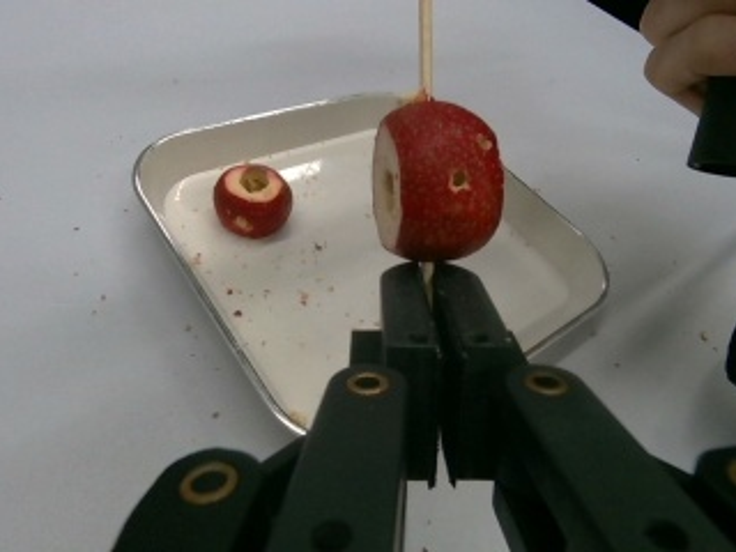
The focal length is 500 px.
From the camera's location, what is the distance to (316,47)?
1.024ft

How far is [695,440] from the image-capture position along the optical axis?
0.179m

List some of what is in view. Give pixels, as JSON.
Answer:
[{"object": "skewer", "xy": [422, 44]}]

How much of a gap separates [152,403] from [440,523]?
9.1cm

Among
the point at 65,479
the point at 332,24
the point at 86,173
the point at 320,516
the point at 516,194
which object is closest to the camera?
the point at 320,516

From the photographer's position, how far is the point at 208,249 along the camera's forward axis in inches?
7.37

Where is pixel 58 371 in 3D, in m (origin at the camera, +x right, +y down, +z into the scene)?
(-0.093, 0.029, 0.149)

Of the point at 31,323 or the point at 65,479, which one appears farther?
the point at 31,323

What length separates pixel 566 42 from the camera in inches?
15.96

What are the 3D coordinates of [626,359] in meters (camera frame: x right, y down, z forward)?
(0.103, 0.033, 0.197)

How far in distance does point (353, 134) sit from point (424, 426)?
20.1 cm

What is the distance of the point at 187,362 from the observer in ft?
0.522

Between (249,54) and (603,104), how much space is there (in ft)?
0.785

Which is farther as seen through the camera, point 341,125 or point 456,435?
point 341,125

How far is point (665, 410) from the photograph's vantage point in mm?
185

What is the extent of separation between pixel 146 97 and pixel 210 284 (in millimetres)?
124

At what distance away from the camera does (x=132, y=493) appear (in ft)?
0.434

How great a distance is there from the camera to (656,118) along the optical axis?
1.136ft
